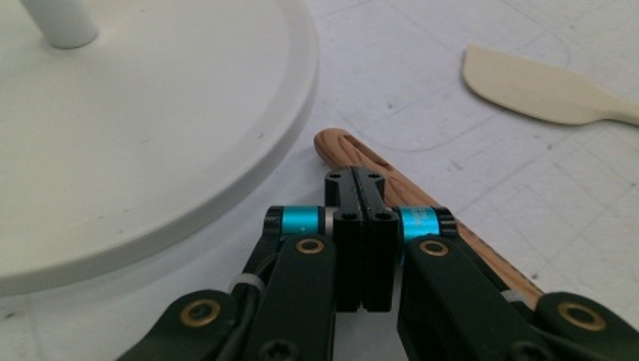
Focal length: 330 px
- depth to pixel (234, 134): 5in
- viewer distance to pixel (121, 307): 4in
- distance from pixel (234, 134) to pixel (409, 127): 3in
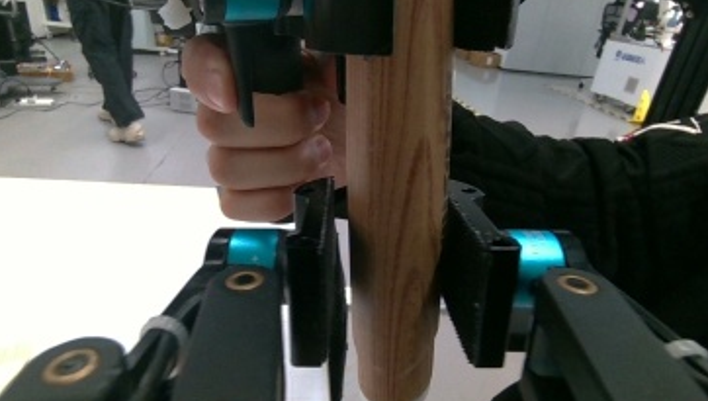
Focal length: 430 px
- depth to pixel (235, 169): 6in
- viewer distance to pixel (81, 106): 112in
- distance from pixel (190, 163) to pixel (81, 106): 51in
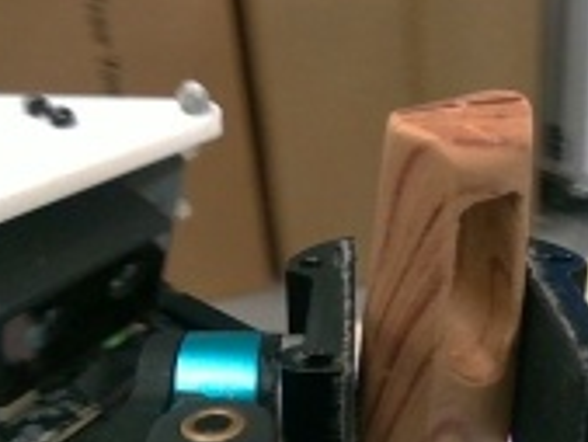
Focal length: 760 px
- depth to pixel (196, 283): 75in
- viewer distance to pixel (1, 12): 65in
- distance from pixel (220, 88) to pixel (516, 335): 68in
